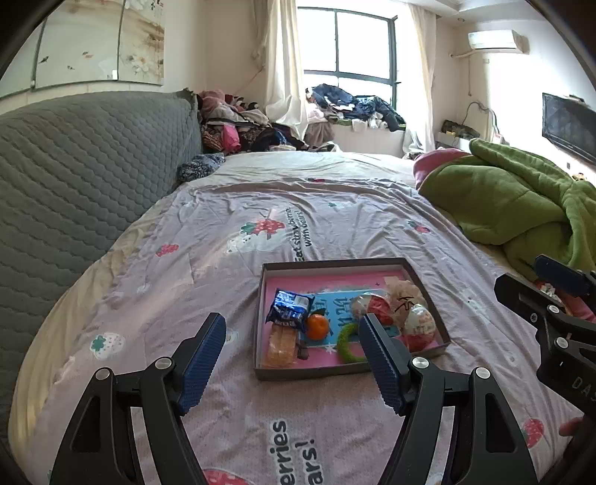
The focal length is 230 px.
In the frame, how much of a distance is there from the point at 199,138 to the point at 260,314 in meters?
1.543

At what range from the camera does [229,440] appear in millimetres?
207

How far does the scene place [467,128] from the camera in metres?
2.080

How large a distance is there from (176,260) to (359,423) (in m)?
0.497

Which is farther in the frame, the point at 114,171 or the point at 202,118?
the point at 202,118

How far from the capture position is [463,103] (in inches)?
79.97

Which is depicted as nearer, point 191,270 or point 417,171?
point 191,270

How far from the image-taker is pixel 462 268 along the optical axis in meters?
0.458

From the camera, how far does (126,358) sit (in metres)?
0.278

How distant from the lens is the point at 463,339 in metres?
0.303

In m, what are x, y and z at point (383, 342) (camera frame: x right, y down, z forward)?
(0.038, 0.037, 0.088)

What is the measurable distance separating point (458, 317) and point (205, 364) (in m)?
0.443

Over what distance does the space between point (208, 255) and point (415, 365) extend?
513mm

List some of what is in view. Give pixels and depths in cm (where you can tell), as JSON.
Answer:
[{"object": "bed", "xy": [335, 209], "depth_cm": 69.3}, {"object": "small orange", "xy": [317, 327], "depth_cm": 33.3}, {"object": "blue snack packet", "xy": [289, 310], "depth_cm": 32.5}, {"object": "orange biscuit pack", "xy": [281, 345], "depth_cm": 30.7}, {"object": "grey quilted headboard", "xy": [75, 179]}]

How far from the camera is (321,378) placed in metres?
0.286

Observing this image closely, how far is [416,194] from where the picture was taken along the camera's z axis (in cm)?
77.1

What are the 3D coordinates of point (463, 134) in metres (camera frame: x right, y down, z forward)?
(2.200, -1.578, 2.075)

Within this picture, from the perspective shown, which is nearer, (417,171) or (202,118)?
(417,171)
